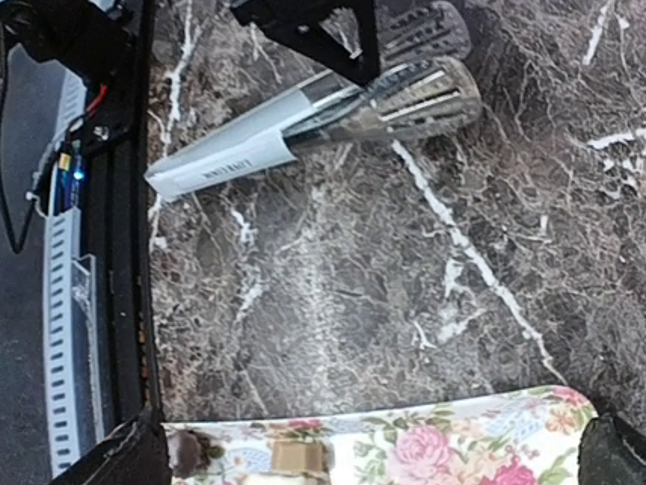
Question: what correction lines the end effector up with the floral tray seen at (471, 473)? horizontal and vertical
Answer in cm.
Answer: 4.7 cm right and 13.2 cm down

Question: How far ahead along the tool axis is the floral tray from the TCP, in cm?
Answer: 7.9 cm

